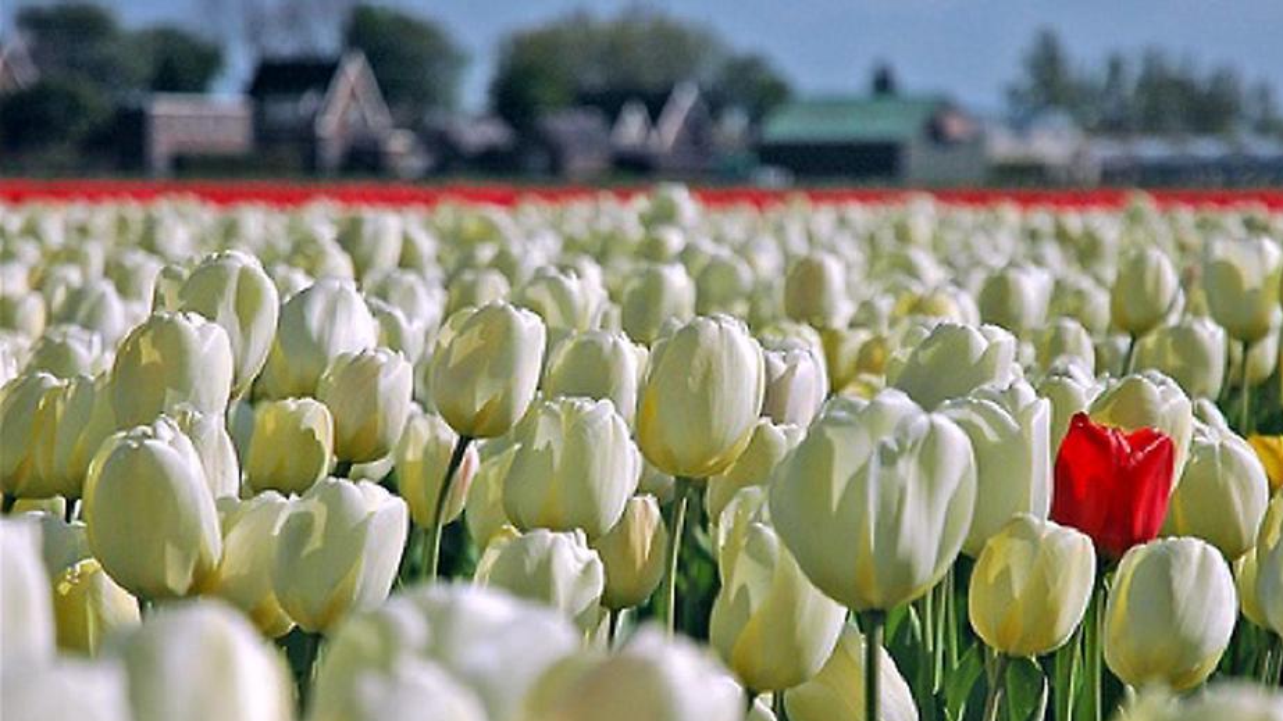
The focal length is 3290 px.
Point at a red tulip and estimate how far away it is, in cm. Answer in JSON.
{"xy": [1112, 484], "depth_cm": 131.3}
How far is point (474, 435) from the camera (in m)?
1.331
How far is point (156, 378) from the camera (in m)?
1.328
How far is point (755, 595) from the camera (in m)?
1.297
